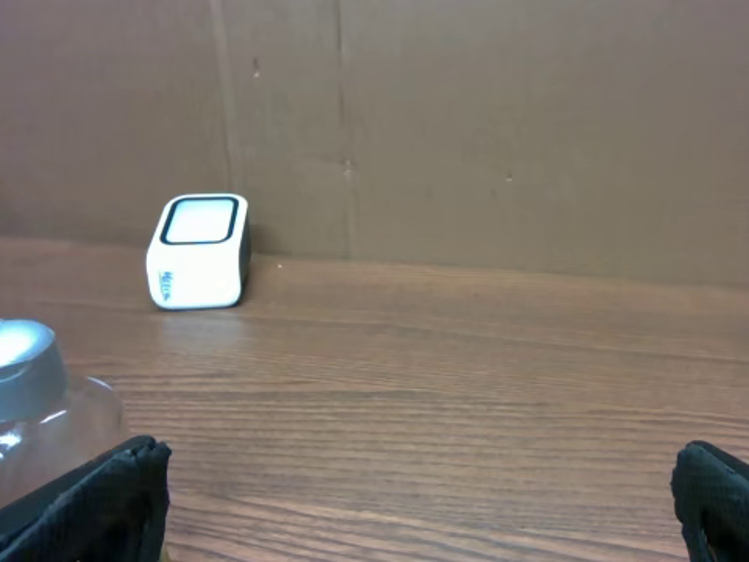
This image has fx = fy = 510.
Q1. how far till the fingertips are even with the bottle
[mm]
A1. 69 mm.

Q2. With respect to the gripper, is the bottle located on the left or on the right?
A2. Left.

